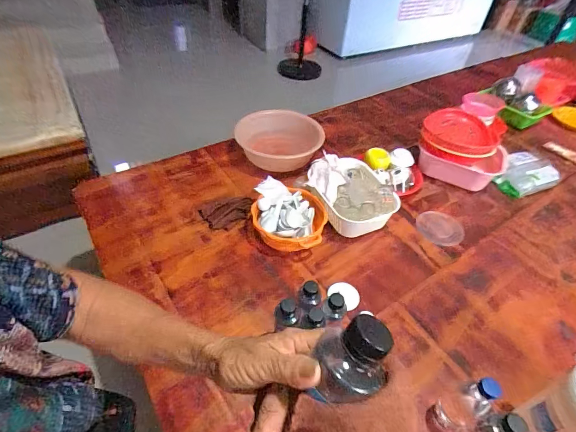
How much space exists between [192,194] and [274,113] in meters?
0.460

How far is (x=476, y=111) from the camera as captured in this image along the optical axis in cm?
150.2

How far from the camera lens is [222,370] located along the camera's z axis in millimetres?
268

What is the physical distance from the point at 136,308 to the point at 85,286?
0.065 m

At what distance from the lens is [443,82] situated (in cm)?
198.1

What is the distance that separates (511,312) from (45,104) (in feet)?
6.358

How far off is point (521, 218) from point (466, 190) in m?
0.193

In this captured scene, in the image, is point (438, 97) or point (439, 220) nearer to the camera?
point (439, 220)

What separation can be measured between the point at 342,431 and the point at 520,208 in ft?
4.043

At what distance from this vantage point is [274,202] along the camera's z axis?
1.008 m

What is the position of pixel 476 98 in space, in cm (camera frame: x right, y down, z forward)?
(84.9, -53.0, 148.6)

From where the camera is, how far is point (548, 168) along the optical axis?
118.8 centimetres

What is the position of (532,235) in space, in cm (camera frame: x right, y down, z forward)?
(78.9, 6.3, 106.4)

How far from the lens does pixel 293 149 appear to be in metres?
1.342

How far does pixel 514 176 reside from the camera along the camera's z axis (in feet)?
4.027

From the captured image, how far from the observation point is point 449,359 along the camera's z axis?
749 mm

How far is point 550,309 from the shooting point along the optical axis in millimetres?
871

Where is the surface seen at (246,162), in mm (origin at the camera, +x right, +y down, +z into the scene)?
(-155, -200, 1224)

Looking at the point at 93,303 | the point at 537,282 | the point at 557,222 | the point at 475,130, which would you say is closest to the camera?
the point at 93,303

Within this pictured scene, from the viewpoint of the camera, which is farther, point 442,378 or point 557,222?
point 557,222

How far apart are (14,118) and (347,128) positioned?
152.2 cm

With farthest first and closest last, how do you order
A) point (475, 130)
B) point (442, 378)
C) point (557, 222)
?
point (475, 130) → point (557, 222) → point (442, 378)
